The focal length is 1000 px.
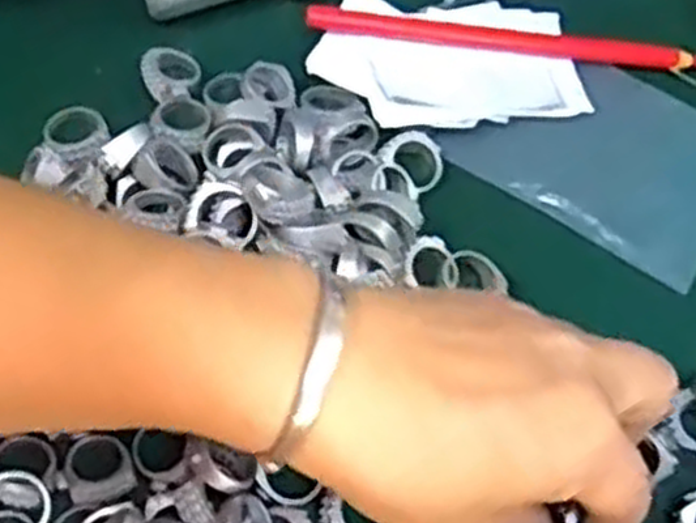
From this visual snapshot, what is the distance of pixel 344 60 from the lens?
1.306 feet

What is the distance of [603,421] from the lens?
0.884ft

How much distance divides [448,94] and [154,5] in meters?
0.12

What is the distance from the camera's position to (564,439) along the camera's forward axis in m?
0.26

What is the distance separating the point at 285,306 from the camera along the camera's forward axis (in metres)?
0.26

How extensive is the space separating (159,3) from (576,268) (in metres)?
0.19

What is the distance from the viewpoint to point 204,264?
0.27 metres

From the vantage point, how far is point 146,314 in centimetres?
25.0

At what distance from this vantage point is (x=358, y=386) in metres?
0.25

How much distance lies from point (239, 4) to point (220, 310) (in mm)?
198

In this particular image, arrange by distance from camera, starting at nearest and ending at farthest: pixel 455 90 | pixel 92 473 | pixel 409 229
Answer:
pixel 92 473 < pixel 409 229 < pixel 455 90

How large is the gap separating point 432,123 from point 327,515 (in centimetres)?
15.5

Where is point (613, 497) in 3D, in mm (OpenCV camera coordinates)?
(72, 64, 282)

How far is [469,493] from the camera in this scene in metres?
0.26

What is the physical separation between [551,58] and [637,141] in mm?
48

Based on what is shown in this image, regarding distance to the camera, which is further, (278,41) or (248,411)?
(278,41)

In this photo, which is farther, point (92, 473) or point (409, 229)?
point (409, 229)

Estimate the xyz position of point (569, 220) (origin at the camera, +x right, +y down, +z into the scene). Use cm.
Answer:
(8.4, -1.6, 39.0)

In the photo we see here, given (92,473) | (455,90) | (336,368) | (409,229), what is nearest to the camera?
(336,368)

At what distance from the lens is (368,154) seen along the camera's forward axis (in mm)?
378

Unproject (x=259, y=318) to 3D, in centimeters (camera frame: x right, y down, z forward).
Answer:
(-2.3, 1.4, 25.4)

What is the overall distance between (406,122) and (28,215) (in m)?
0.17

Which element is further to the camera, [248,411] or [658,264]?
[658,264]
